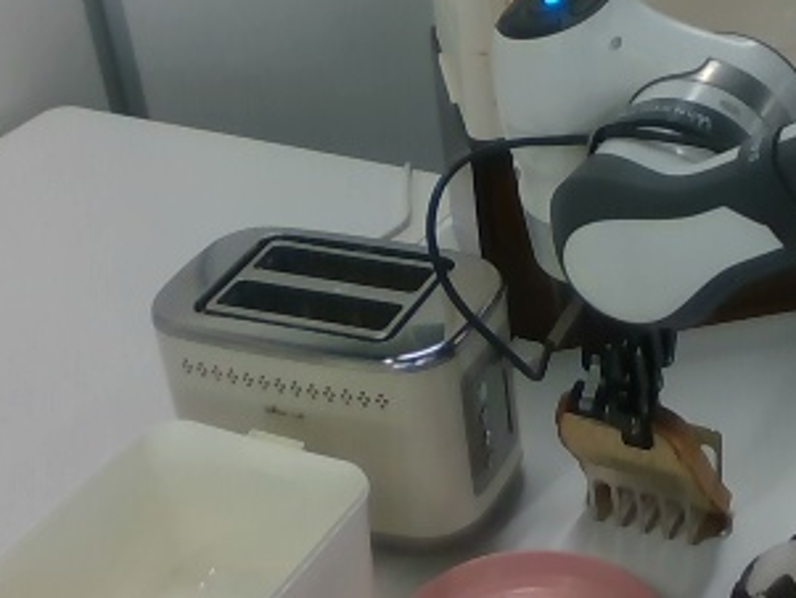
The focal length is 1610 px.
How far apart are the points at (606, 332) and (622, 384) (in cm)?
7.3
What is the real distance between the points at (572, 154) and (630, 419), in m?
0.232
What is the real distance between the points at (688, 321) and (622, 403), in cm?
25.0
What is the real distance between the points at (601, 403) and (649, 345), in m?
0.064
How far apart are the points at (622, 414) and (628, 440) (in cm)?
6.0
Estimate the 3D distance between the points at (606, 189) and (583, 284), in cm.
5.4
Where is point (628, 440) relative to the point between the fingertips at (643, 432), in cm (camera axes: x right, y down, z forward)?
-1.2, 0.4, -1.7
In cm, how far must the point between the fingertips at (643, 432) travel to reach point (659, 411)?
2.3
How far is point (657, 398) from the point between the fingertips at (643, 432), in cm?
3.4
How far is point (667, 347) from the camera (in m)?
1.094
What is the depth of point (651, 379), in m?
1.087
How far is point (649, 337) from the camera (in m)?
1.056
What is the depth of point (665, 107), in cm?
83.7
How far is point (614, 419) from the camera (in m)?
1.039
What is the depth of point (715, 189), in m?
0.763
